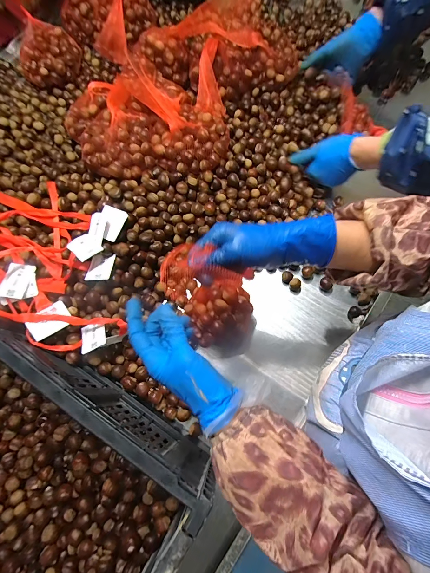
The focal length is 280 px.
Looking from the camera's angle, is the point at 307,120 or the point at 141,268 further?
the point at 307,120

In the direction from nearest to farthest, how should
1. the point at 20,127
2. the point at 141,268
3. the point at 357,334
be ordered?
the point at 357,334 < the point at 141,268 < the point at 20,127

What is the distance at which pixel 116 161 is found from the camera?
1.875 ft

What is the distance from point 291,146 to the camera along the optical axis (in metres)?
0.60

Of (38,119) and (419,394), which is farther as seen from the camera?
(38,119)

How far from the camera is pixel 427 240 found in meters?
0.29

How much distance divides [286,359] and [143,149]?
0.58 metres

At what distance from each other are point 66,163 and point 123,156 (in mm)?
132

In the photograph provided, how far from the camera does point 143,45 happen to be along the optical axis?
2.036 feet

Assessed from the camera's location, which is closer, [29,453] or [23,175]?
[29,453]

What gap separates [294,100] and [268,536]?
0.75 metres

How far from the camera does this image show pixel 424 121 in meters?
0.40

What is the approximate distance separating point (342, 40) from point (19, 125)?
27.46 inches

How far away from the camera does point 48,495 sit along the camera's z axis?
0.41 m

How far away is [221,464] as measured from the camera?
0.781ft

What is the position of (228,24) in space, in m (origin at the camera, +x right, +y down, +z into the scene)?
(0.036, -0.644, 0.753)

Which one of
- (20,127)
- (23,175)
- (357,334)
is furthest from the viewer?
(20,127)

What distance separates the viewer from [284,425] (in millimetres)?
267

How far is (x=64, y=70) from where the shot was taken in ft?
2.23

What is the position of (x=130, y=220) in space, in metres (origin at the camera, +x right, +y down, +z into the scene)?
(-0.156, -0.120, 0.549)

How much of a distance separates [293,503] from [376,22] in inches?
31.03

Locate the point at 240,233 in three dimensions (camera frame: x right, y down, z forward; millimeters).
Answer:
(27, -54, 302)

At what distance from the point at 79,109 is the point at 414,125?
60.3 cm
